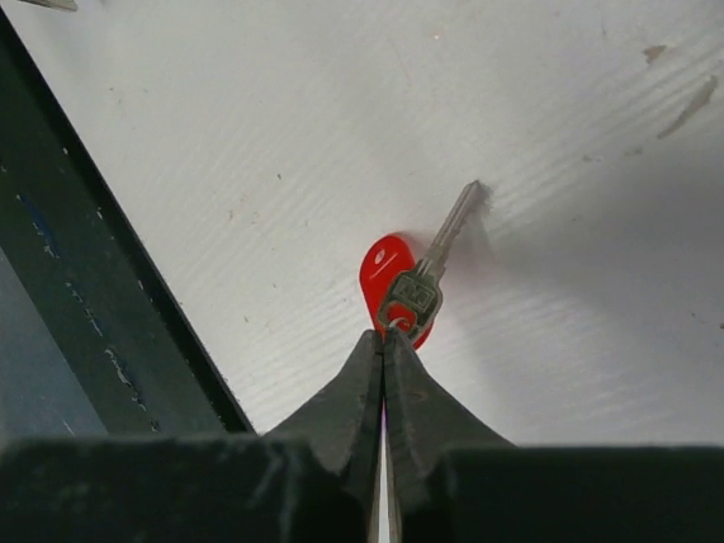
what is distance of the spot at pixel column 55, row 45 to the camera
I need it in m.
0.28 m
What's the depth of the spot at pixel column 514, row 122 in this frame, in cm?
16 cm
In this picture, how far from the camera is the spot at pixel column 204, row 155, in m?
0.24 m
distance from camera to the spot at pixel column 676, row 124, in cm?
13 cm
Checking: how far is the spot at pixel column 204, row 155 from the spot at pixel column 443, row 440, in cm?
19 cm
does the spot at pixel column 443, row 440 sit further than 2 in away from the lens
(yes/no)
Yes
